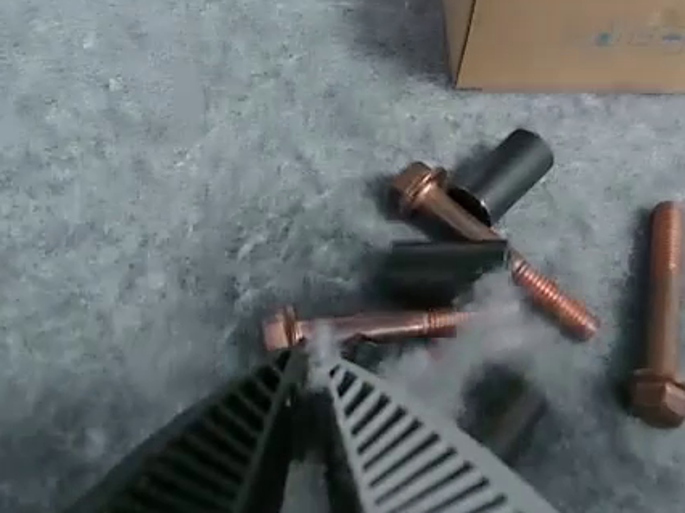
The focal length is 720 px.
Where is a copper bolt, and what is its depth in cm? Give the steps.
Location: (283, 328)
Edges: (262, 330), (473, 312)
Span in pixels = √((473 − 262)² + (330 − 312)²) = 212 px
Real span ≈ 6.2 cm
Depth = focal length × real span ÷ span in pixels = 720 × 6.2 ÷ 212 = 21.1 cm
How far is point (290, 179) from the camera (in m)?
0.237
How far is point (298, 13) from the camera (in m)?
0.279
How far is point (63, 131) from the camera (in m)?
0.245
